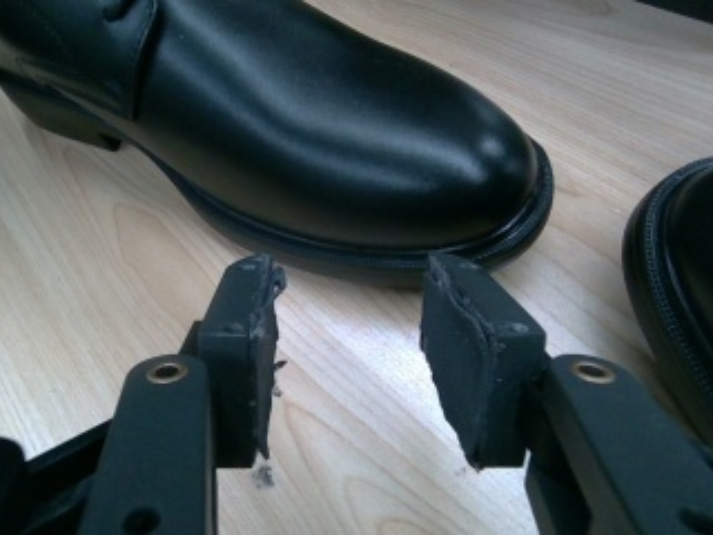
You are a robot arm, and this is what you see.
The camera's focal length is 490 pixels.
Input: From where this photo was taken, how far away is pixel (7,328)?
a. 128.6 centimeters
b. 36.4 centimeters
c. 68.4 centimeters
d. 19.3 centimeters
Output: d. 19.3 centimeters
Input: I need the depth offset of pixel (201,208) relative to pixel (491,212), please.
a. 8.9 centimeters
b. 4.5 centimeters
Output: b. 4.5 centimeters
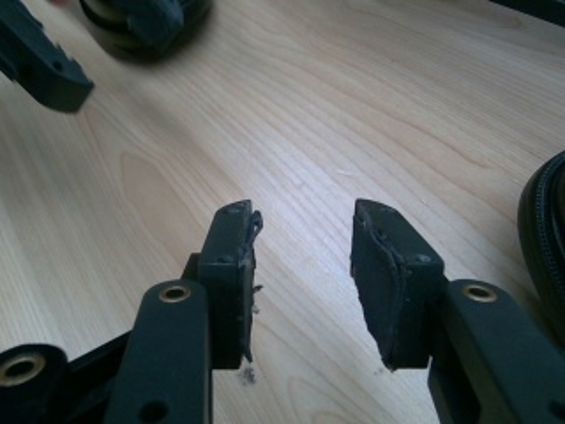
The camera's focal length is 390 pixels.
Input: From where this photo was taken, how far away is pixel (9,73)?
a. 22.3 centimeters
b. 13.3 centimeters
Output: b. 13.3 centimeters
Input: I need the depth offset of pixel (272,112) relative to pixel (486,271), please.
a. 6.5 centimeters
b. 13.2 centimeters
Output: a. 6.5 centimeters
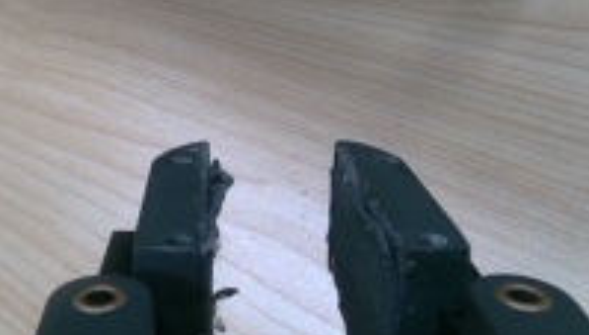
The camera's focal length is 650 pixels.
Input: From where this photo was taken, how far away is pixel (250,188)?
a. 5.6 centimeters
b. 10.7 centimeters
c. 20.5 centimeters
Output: c. 20.5 centimeters
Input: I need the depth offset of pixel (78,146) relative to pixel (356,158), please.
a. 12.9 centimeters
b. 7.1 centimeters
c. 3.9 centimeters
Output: a. 12.9 centimeters
